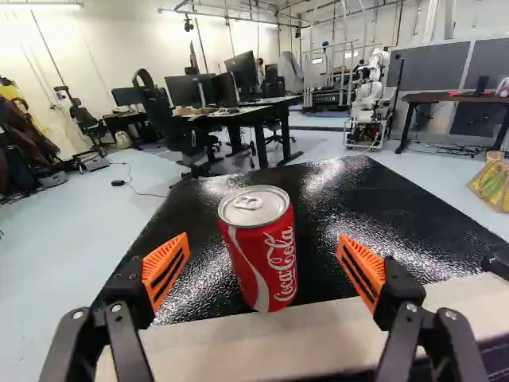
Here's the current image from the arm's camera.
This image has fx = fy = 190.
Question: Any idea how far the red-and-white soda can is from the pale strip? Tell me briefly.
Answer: Best guess: 7.5 centimetres.

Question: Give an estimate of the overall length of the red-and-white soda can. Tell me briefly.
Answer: About 11.3 centimetres.

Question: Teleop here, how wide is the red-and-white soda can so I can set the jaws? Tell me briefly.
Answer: 5.1 centimetres

